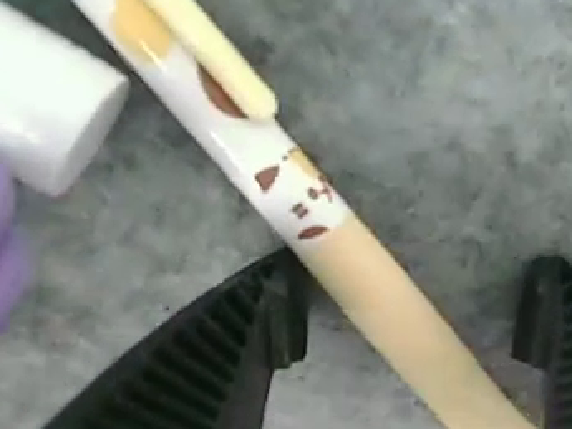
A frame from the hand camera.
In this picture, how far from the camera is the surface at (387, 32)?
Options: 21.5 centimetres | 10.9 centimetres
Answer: 10.9 centimetres
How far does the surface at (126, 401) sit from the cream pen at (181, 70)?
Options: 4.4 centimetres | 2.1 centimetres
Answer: 4.4 centimetres
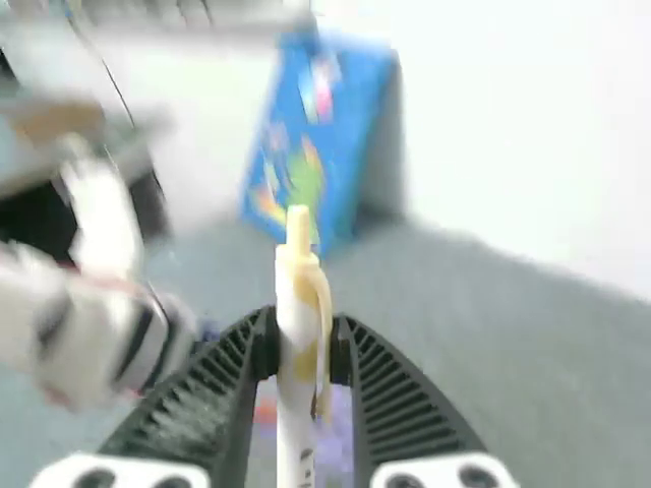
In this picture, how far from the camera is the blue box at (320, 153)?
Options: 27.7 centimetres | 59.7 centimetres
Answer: 59.7 centimetres
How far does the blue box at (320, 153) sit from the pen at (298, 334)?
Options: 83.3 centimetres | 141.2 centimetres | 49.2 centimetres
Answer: 49.2 centimetres
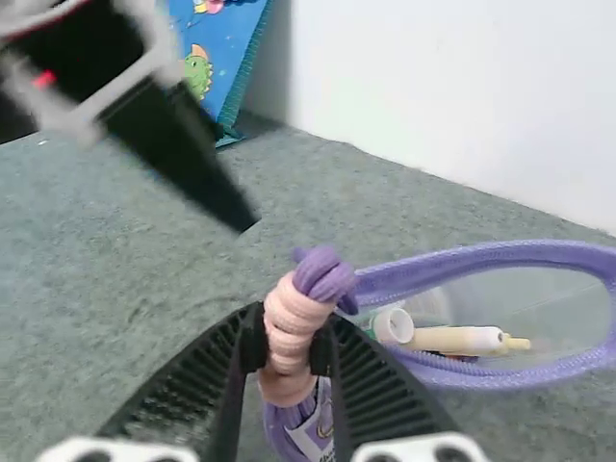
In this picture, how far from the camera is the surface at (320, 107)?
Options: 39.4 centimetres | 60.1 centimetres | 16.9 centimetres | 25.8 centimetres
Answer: 60.1 centimetres
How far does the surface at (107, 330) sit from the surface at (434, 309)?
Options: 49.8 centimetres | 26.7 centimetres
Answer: 26.7 centimetres
